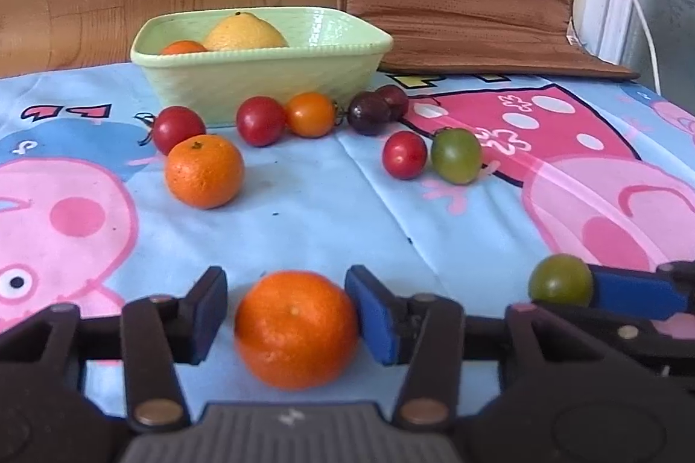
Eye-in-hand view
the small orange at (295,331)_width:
3.7 cm.
